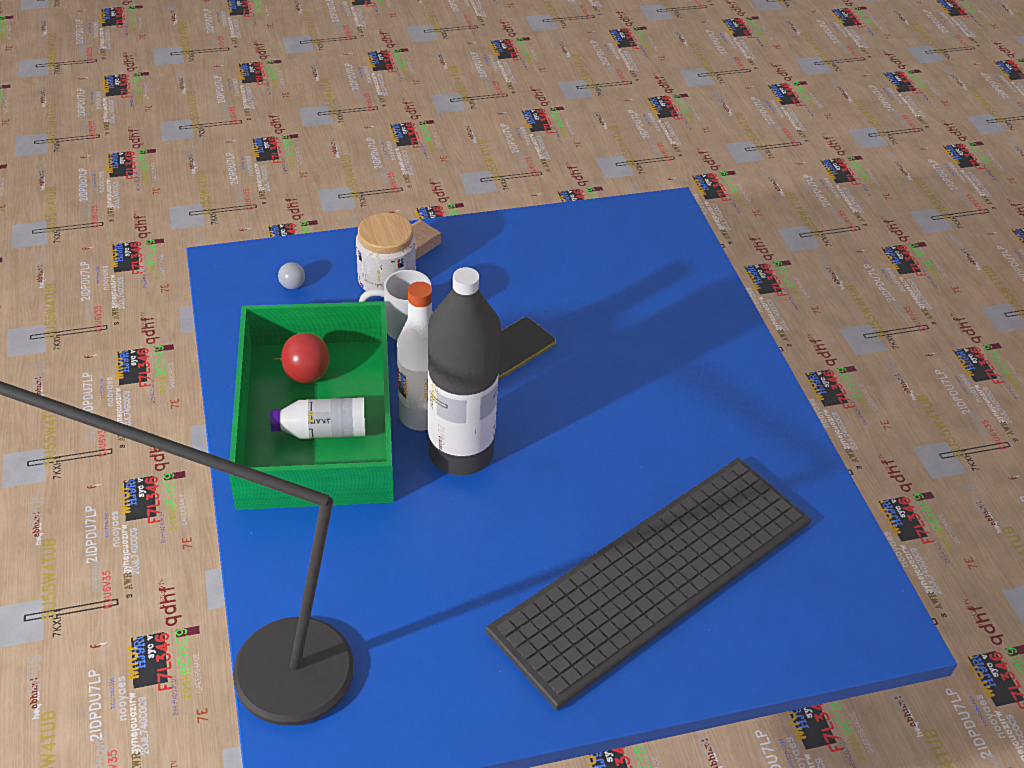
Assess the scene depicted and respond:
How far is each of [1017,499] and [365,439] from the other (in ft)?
5.251

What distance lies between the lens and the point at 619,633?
1429mm

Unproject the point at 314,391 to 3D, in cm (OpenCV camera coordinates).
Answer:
(-27.4, 1.0, 168.9)

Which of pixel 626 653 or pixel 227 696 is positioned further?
pixel 227 696

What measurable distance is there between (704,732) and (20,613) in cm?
128.5

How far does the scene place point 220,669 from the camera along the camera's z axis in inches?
87.36

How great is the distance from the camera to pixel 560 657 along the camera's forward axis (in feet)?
4.602

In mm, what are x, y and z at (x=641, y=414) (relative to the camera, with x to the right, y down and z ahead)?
(180, 42, 1693)

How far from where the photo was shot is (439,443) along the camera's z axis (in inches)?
61.85

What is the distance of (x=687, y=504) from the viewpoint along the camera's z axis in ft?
5.138

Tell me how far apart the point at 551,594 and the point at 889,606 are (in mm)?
418

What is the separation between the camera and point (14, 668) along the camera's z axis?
2.200m

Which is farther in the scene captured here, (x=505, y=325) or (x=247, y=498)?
(x=505, y=325)

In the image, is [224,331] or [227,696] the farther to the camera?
[227,696]

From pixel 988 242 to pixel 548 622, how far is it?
2221 mm

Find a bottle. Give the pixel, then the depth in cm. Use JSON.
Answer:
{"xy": [321, 418], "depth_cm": 159.5}

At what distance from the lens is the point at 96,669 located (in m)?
2.207

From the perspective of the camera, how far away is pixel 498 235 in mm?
1944
